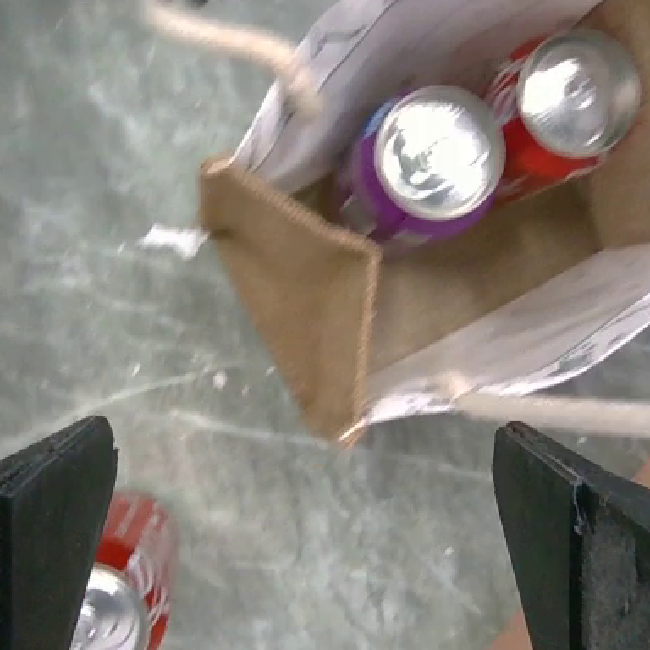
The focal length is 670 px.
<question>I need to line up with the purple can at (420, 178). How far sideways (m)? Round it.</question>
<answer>0.04 meters to the right</answer>
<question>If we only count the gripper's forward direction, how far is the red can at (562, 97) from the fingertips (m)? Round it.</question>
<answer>0.18 meters</answer>
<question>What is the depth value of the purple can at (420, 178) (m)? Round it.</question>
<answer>0.28 meters</answer>
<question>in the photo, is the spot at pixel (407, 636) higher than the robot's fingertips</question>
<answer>no</answer>
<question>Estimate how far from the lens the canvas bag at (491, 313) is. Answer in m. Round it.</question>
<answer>0.39 meters</answer>
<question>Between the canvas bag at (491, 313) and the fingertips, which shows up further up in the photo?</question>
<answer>the canvas bag at (491, 313)</answer>
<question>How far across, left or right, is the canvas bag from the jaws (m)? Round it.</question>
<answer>0.10 meters to the right</answer>
